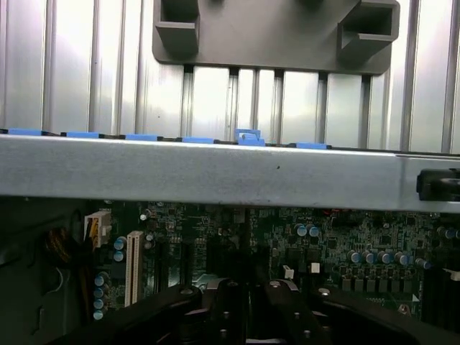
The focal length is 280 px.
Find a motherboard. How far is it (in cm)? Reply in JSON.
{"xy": [155, 246], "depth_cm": 22.6}
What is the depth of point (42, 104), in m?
0.243
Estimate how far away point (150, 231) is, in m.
0.227
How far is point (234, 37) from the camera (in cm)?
24.4
